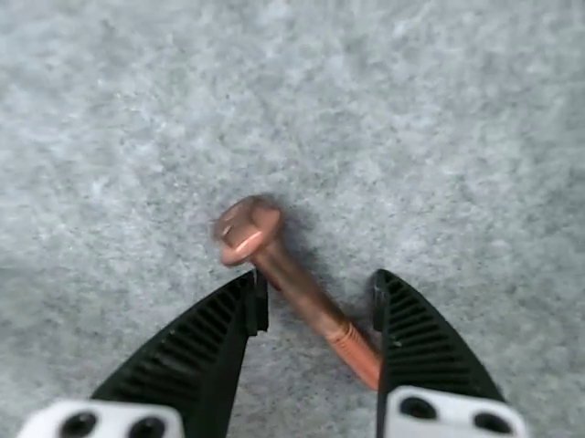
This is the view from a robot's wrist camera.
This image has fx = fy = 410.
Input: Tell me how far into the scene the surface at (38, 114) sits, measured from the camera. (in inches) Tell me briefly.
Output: In this image, the depth of the surface at (38, 114) is roughly 4.1 inches.
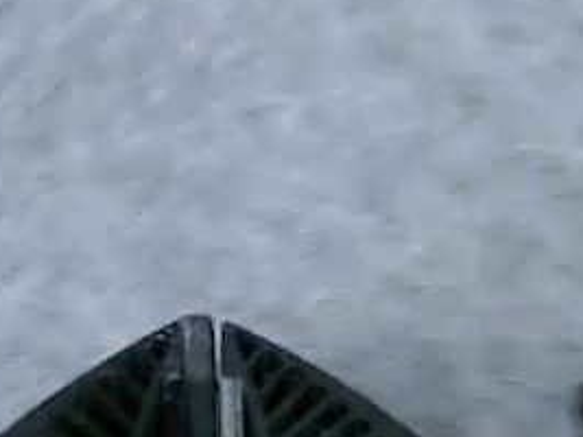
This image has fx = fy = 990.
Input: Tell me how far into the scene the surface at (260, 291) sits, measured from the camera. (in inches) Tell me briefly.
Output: In this image, the depth of the surface at (260, 291) is roughly 8.2 inches.
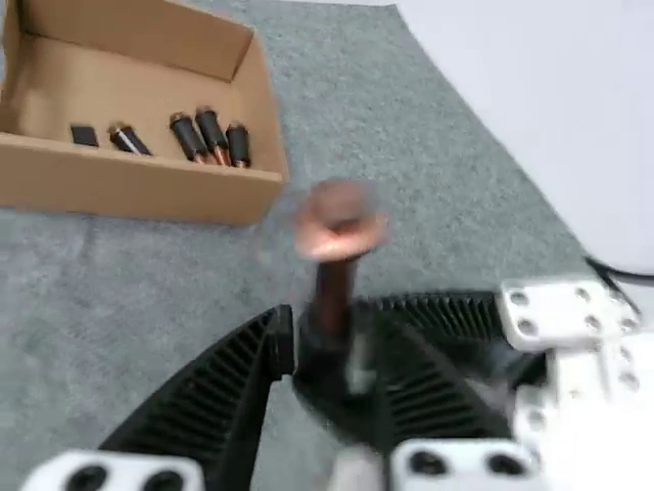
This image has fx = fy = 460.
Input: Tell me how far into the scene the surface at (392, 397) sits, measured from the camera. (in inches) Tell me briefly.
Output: In this image, the depth of the surface at (392, 397) is roughly 3.6 inches.
